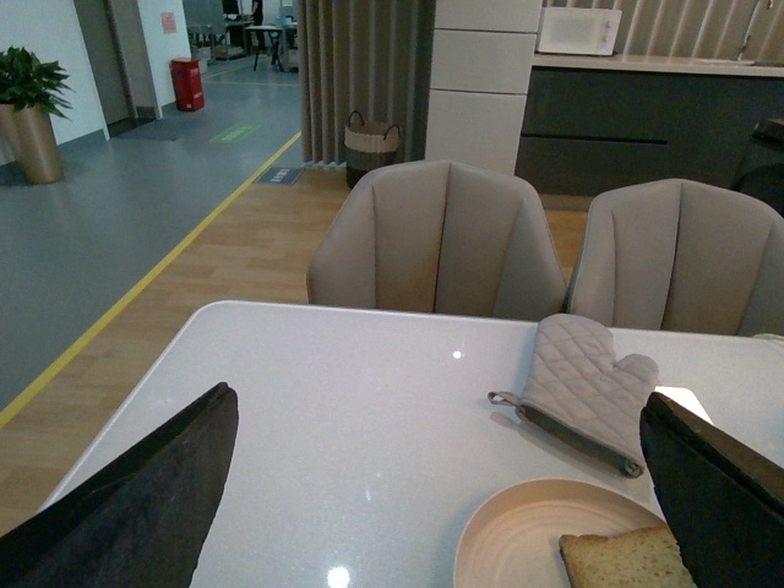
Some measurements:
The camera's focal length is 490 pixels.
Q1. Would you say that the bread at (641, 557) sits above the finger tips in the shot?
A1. No.

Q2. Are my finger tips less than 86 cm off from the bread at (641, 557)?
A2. Yes.

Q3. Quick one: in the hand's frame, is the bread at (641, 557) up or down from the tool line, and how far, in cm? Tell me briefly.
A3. Move the gripper 31.3 cm down.

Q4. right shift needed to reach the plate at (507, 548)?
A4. Yes.

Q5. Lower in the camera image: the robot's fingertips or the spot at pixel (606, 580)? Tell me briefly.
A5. In the camera image, the spot at pixel (606, 580) appears lower than the robot's fingertips.

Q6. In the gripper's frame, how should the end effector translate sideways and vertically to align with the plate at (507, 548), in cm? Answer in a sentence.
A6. It's 9.5 cm right and 33.9 cm down in the gripper's frame.

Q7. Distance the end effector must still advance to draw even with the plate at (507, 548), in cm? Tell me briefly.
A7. The plate at (507, 548): 18.8 cm.

